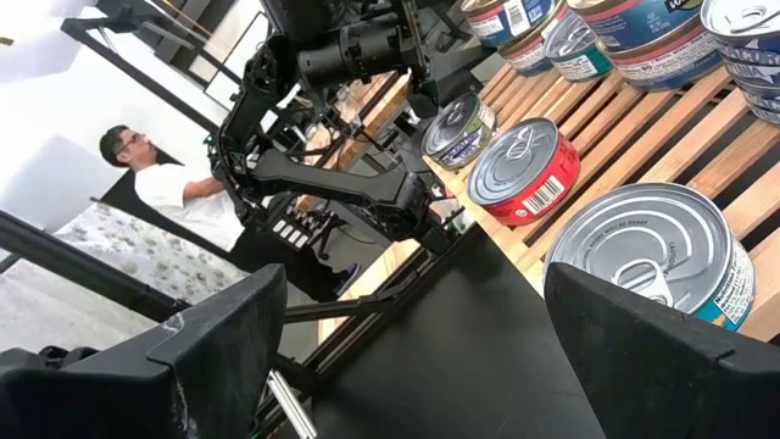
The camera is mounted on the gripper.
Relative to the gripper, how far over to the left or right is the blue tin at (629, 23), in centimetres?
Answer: right by 13.9
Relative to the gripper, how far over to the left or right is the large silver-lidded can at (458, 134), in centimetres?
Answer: right by 6.4
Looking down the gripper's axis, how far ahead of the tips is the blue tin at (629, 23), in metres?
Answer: 0.175
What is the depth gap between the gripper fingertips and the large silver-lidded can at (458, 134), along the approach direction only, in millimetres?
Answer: 326
